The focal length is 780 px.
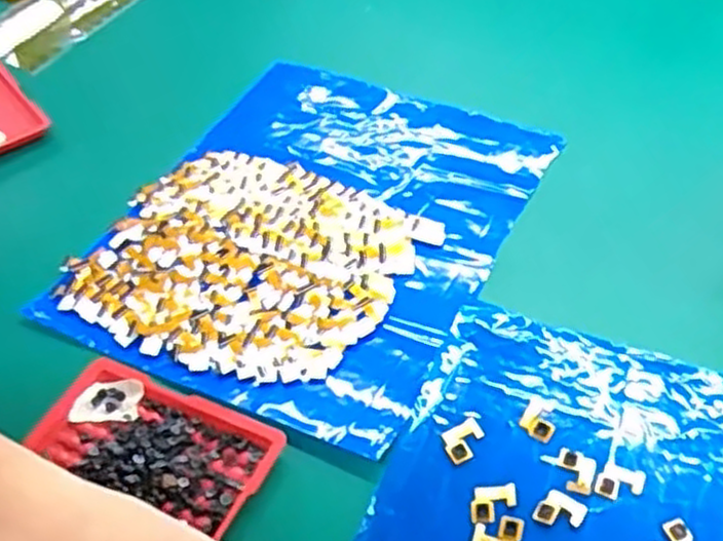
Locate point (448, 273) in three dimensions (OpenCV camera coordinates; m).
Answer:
(0.043, 0.002, 0.385)

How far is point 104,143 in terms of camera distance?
489 millimetres

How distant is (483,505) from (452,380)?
6.1 cm

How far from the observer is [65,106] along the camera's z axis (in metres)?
0.49

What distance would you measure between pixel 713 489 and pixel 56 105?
419mm

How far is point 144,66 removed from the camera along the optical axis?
1.722ft

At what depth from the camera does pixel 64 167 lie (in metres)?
0.47

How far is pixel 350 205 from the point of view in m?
0.42

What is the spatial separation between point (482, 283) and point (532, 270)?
0.03m

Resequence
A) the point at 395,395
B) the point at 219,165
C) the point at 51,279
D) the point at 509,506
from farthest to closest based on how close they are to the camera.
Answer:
1. the point at 219,165
2. the point at 51,279
3. the point at 395,395
4. the point at 509,506

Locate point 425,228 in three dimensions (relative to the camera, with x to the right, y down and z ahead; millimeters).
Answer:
(34, -22, 405)

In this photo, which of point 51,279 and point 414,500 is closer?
point 414,500

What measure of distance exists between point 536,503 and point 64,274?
25.3cm

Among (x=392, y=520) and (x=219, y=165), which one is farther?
(x=219, y=165)

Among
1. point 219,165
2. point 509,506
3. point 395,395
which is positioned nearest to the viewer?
point 509,506

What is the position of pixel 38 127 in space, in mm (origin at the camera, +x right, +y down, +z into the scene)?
(-187, -82, 475)

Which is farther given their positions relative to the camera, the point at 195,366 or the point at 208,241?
the point at 208,241

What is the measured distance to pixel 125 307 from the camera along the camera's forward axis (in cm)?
38.1

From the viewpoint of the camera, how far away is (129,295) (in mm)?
387

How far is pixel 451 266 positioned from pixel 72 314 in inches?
7.26

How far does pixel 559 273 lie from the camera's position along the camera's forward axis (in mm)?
392

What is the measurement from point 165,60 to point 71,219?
150 millimetres

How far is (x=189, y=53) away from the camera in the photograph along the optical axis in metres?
0.54
